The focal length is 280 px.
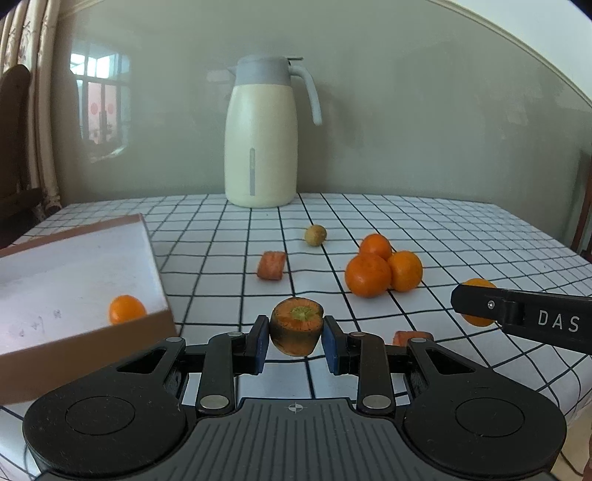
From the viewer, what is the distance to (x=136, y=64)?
1.384 feet

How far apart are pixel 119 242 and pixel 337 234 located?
0.288m

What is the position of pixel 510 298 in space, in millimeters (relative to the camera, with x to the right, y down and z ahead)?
(94, 19, 94)

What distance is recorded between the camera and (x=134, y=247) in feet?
0.980

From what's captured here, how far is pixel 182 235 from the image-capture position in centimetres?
35.7

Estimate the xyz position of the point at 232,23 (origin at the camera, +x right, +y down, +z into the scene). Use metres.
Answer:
(-0.134, -0.487, 0.415)

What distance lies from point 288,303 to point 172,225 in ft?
1.006

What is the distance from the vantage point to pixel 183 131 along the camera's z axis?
1.672 ft

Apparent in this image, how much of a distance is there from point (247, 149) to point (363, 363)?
40.6cm

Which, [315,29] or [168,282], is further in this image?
[315,29]

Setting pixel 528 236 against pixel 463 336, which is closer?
pixel 463 336

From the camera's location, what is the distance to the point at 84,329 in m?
0.177

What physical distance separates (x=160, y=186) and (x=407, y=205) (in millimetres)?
534

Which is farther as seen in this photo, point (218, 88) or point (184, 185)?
point (184, 185)

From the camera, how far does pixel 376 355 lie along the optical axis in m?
0.085

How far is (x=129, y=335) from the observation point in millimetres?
139

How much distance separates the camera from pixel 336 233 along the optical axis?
0.384 meters

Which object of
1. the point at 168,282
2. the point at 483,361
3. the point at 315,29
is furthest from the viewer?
the point at 315,29

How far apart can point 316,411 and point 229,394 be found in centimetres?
2.3

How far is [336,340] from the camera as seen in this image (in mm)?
107

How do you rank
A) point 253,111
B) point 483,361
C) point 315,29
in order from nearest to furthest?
point 483,361 → point 253,111 → point 315,29

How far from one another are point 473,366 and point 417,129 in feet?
2.069

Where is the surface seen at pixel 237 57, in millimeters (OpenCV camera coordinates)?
(-121, -411, 454)
